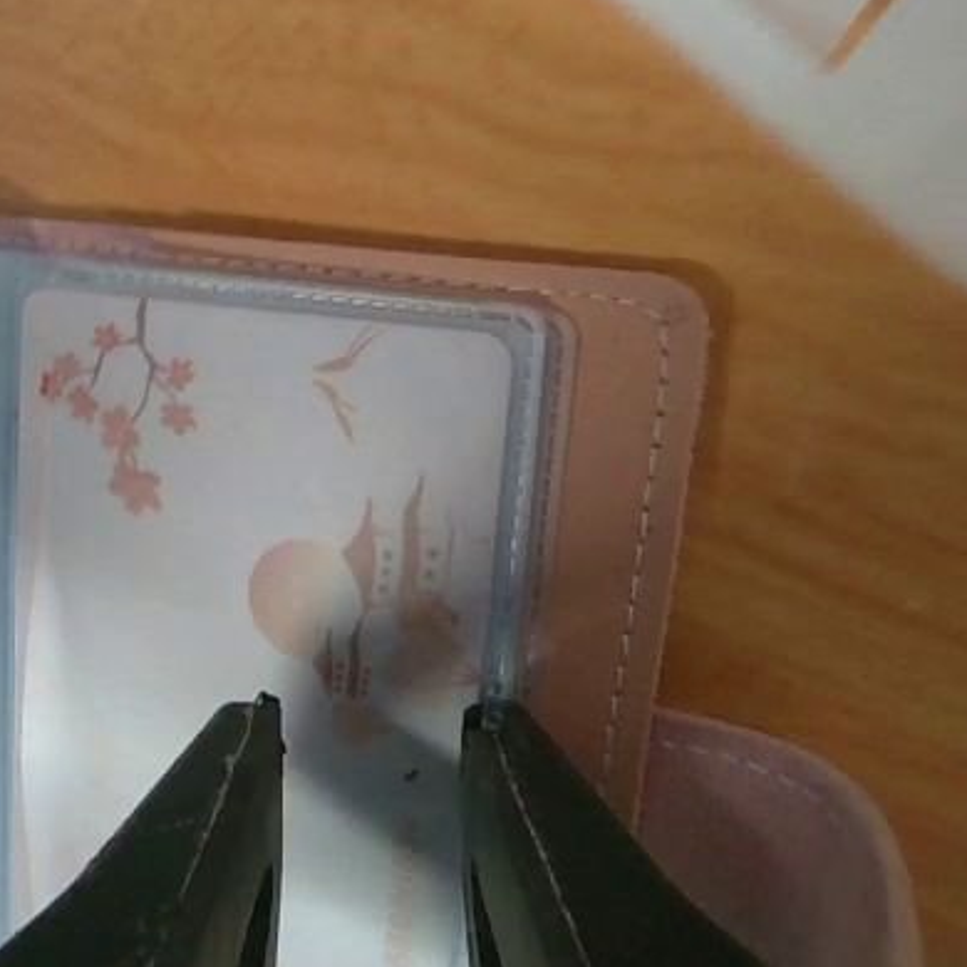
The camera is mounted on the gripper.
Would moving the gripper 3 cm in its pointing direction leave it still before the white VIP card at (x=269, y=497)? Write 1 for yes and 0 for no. 0
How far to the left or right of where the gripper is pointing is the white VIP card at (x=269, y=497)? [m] left: 0.010 m
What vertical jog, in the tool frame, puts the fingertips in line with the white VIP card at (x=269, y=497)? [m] up: 0.022 m
